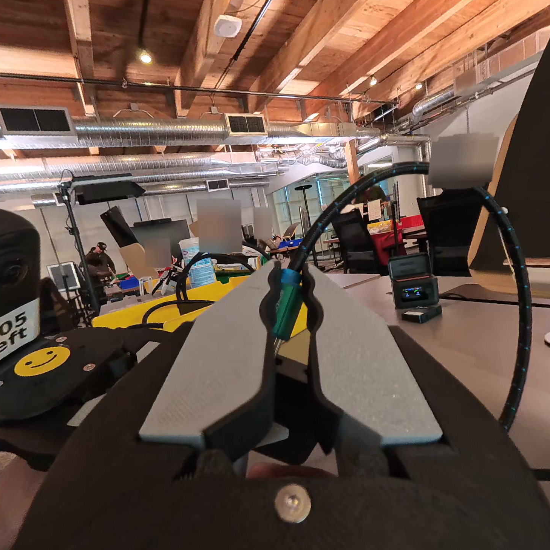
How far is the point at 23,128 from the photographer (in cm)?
370.7

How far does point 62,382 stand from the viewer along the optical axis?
162 millimetres

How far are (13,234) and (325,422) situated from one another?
0.165 m

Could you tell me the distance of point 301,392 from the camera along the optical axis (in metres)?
0.137

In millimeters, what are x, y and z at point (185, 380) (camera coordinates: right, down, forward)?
(-22, 27, 76)

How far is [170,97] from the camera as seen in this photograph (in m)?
5.113

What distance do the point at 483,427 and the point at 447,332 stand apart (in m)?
0.388

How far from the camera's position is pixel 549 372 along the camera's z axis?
0.263 metres

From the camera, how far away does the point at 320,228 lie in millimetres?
151

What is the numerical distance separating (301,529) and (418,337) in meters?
0.411

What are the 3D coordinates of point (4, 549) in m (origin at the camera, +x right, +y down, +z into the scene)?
(-0.141, 0.146, 0.160)

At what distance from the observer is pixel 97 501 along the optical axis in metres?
0.052

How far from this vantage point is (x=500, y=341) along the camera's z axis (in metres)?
0.342

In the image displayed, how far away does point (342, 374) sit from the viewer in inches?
2.97

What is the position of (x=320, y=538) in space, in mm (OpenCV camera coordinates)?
(7, 40, 43)

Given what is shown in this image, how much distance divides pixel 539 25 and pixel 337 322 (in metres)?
6.479
